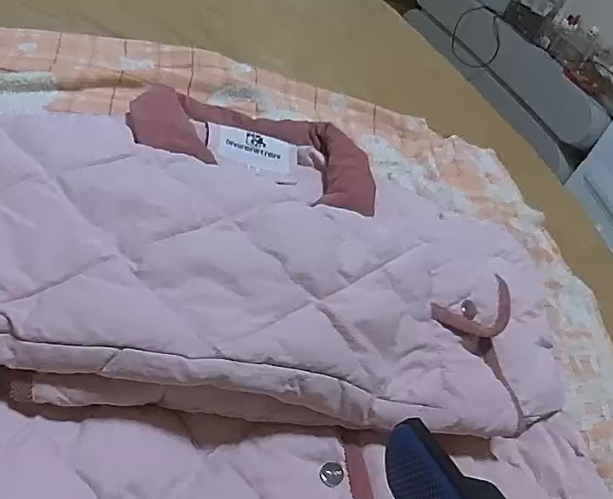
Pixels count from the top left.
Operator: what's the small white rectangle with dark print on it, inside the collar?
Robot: it's the clothing label sewn inside the jacket's neck.
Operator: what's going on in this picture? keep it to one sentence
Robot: a light pink quilted jacket with a darker pink collar is lying on a patterned orange and white cloth, with a dark blue and black gripper tip at the bottom edge.
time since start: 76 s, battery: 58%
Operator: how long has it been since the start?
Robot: it's been 76 seconds since the start.
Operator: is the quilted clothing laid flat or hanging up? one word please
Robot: flat
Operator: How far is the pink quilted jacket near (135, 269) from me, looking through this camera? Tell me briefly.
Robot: Looks like 10.2 inches.
